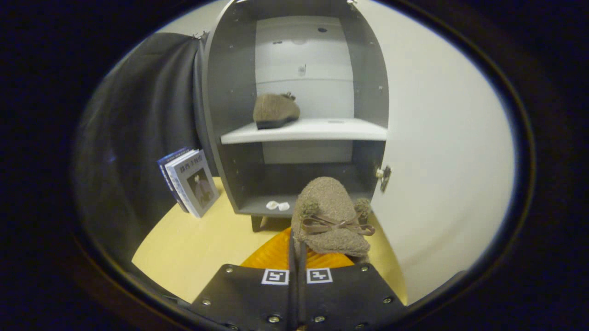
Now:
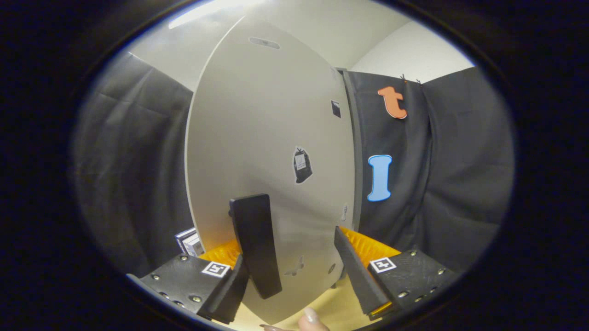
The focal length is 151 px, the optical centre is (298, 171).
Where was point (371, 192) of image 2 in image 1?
hidden
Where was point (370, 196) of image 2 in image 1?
hidden
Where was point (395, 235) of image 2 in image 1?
hidden
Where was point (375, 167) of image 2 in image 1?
hidden
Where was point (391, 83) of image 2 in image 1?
out of view
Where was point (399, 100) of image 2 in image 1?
out of view
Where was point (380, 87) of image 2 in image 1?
out of view
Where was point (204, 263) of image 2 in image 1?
on the gripper
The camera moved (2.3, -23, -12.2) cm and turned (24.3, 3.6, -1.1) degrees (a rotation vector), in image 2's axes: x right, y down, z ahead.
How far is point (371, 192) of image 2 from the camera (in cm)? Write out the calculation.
Match in image 1: hidden, so can't triangulate
Estimated depth ≈ 80.5 cm
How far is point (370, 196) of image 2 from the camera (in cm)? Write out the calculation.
Match in image 1: hidden, so can't triangulate
Estimated depth ≈ 80.9 cm
